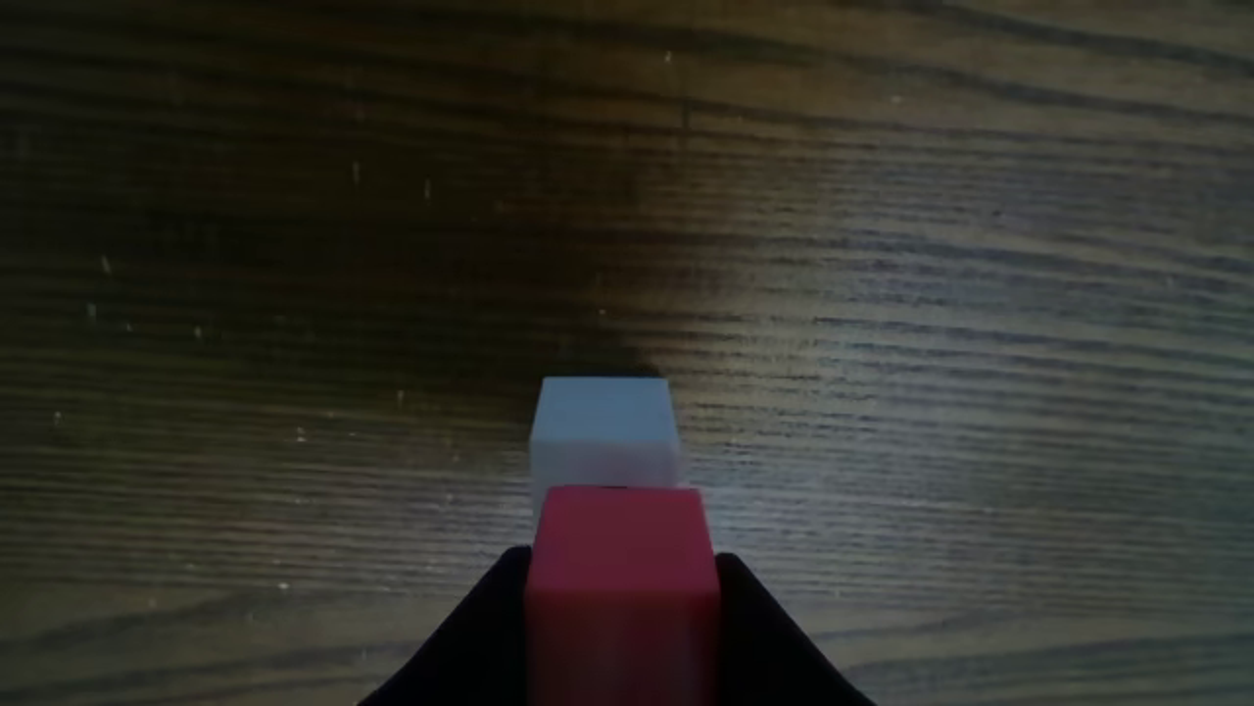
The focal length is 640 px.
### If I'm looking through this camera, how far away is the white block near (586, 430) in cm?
11.4 centimeters

